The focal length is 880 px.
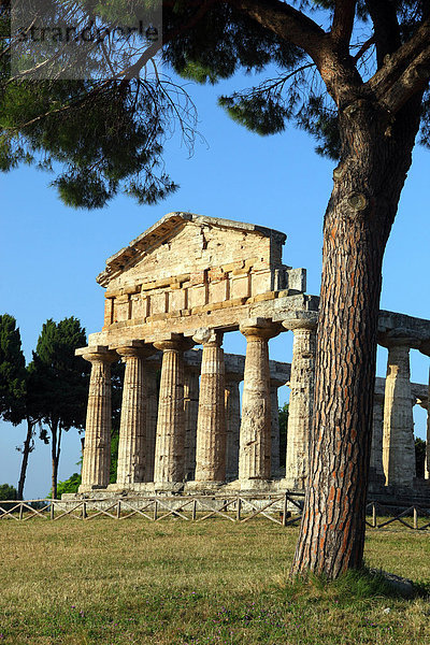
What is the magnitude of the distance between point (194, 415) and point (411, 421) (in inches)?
417

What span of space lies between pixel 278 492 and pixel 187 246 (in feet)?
38.2

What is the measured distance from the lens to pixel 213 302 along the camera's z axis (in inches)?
1348

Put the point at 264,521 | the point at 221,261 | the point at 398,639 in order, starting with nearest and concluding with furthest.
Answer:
the point at 398,639, the point at 264,521, the point at 221,261

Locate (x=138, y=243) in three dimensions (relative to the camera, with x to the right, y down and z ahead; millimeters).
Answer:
(-3269, -3360, 37375)

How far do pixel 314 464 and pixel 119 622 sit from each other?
11.7 ft

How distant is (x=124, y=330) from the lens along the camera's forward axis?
123ft

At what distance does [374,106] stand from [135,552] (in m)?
11.2

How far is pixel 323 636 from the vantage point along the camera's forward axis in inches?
415

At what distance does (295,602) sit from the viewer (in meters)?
11.8

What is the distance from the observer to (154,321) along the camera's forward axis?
3638 cm

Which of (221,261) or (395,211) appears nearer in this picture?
(395,211)

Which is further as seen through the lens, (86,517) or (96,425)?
(96,425)

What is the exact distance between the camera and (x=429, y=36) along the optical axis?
13.6 meters

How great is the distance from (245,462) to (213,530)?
778 centimetres

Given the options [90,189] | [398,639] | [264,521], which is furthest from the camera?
[264,521]

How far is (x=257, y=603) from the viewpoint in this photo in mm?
11789

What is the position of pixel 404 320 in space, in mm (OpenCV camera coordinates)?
(7172, -61, 33219)

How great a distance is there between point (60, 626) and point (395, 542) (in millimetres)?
12391

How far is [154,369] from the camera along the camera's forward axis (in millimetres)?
39875

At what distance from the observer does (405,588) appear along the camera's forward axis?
12.5 meters

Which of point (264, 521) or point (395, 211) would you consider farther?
point (264, 521)

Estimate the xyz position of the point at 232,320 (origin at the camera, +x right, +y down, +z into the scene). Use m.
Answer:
(0.66, -0.06, 32.88)
